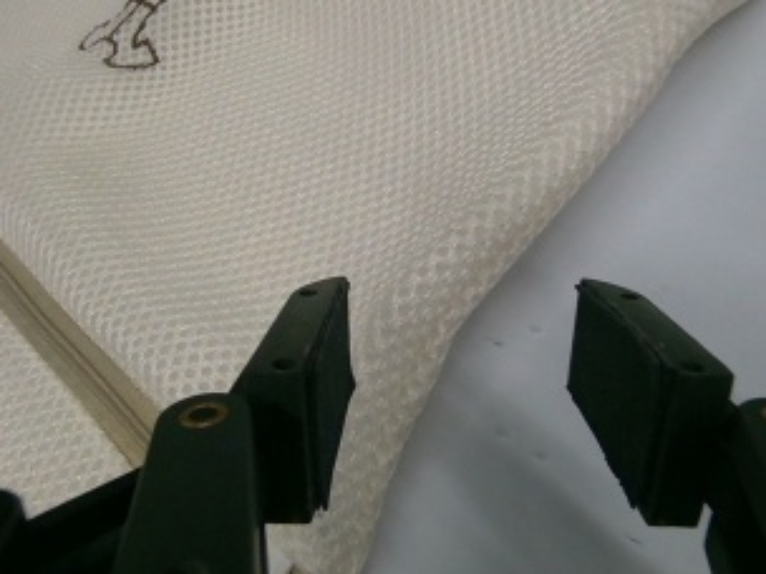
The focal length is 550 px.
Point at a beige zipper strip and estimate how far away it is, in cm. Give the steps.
Location: (21, 308)
Opposite edges: (0, 306), (35, 276)
Apparent size = √((35 - 0)² + (306 - 276)²) = 46 px
Physical size ≈ 1.5 cm
Depth = focal length · physical size / apparent size = 550 · 1.5 / 46 = 17.9 cm
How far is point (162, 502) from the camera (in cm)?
5.5
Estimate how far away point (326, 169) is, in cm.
17.7
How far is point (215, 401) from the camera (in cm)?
7.0
